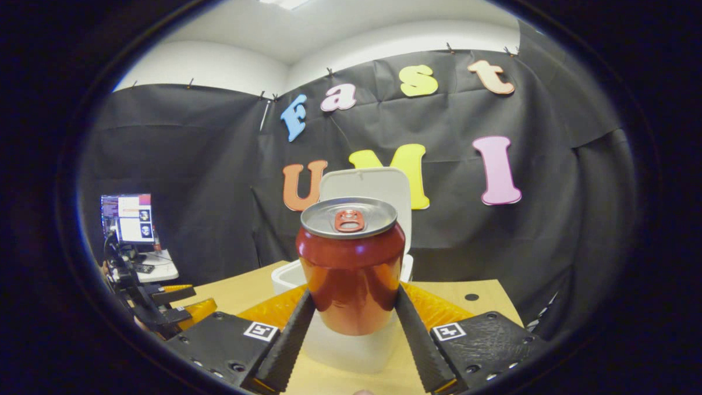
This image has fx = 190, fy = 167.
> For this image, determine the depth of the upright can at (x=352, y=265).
8.3 cm
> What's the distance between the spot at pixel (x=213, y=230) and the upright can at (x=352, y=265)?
120.8 cm
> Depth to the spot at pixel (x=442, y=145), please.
66.6 cm
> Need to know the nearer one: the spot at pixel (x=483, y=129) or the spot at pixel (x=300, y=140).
the spot at pixel (x=483, y=129)
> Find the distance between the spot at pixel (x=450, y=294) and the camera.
53.8 cm
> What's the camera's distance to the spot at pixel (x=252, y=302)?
53.3 cm
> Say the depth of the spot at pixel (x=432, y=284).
64.8 cm
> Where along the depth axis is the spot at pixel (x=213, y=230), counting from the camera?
91.2 cm
